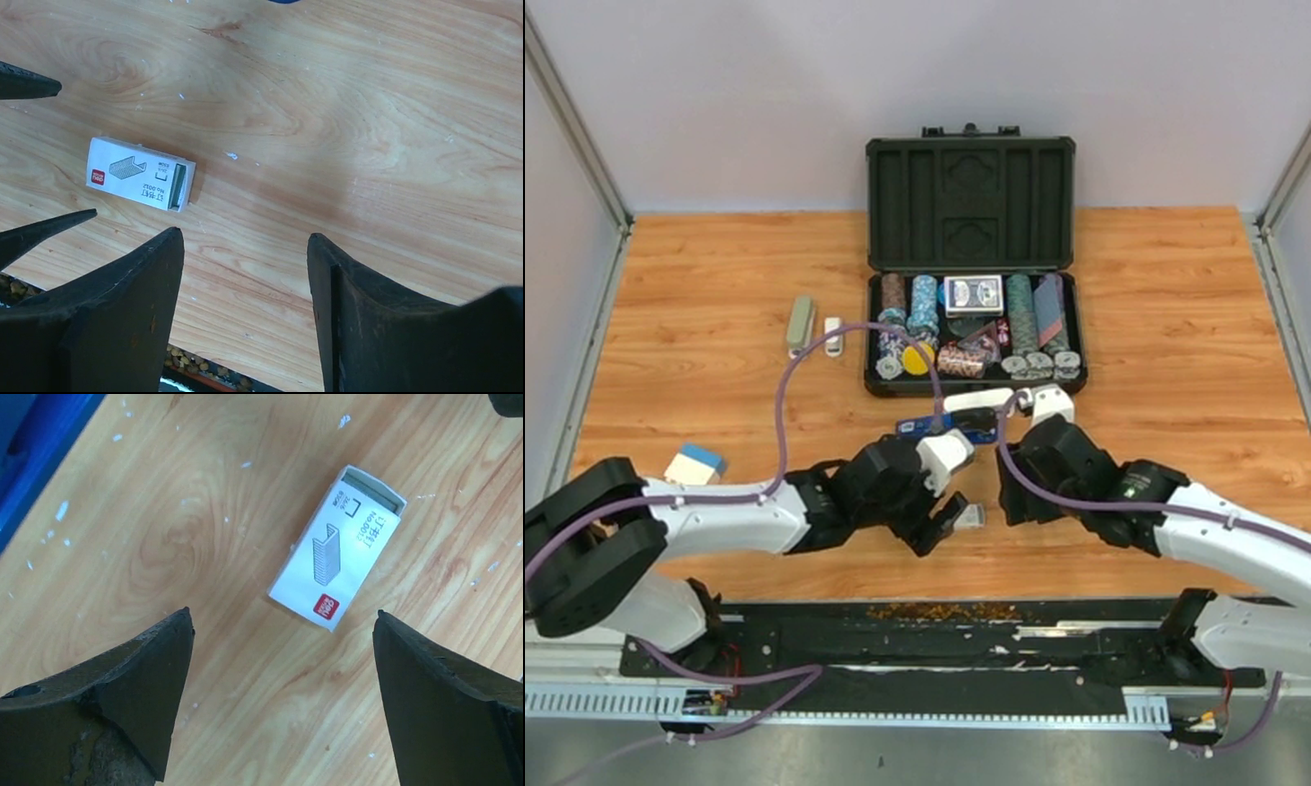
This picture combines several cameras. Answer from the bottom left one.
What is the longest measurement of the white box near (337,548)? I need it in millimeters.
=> 63 mm.
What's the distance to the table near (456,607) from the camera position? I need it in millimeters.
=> 176 mm.
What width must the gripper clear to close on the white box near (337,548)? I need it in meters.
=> 0.030 m.
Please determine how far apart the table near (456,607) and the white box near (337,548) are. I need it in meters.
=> 0.066 m.
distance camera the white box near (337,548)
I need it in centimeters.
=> 15.3 cm.
